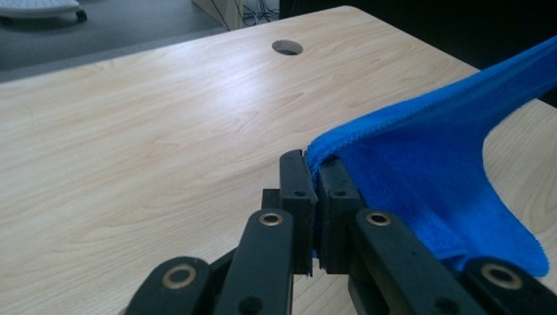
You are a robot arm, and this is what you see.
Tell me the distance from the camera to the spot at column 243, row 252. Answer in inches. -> 2.4 inches
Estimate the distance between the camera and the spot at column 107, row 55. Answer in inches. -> 52.9 inches
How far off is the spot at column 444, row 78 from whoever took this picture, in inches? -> 17.5 inches
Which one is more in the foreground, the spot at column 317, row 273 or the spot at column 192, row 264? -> the spot at column 192, row 264
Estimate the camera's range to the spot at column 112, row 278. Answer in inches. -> 7.8 inches
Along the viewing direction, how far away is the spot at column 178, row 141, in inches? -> 11.4 inches
